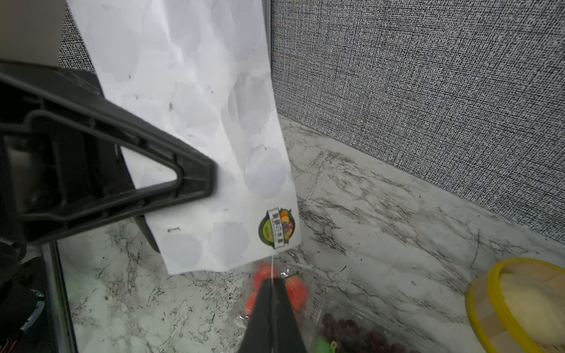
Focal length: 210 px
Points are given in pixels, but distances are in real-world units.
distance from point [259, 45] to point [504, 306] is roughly 42 cm
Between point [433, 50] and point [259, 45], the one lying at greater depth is point [433, 50].
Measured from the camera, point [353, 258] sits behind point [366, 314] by 7 cm.
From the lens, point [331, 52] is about 63 cm away.
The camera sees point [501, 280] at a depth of 32 cm.
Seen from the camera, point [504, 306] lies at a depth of 29 cm.
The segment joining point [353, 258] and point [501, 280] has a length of 20 cm.
